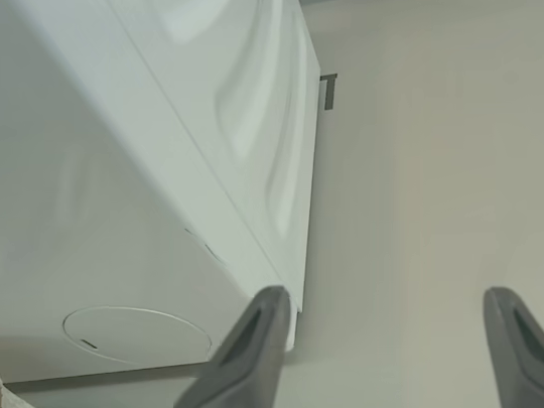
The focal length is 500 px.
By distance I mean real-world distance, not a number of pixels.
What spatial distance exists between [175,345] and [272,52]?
1.008ft

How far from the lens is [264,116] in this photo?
1.556 ft

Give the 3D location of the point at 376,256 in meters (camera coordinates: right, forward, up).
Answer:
(0.109, 0.522, -0.056)

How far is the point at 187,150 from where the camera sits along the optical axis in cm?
32.0

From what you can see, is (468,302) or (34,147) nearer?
(34,147)

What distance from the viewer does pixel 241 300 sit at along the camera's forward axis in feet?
1.213

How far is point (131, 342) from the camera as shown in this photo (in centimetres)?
42.8

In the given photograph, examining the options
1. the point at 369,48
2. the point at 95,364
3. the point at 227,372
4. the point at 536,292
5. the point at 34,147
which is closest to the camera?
the point at 227,372

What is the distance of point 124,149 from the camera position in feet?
0.886

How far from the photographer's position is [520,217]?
0.490 m

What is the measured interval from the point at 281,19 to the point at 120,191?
0.383 metres

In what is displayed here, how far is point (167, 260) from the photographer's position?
1.106 feet

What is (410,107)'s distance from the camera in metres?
0.699

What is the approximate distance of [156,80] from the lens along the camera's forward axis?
30.0cm

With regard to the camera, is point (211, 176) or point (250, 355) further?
point (211, 176)

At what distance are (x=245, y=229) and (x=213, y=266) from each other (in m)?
0.050

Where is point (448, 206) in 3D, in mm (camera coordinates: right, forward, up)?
(195, 538, -1)

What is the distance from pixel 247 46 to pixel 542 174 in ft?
1.103

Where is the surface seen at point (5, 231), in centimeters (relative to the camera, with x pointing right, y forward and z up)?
(-15.7, 32.6, -1.9)

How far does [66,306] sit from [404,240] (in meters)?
0.325

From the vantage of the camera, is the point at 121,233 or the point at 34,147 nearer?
the point at 34,147

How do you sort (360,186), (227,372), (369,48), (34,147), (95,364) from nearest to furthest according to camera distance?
(227,372) < (34,147) < (95,364) < (360,186) < (369,48)

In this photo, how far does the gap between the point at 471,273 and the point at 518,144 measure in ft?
0.663
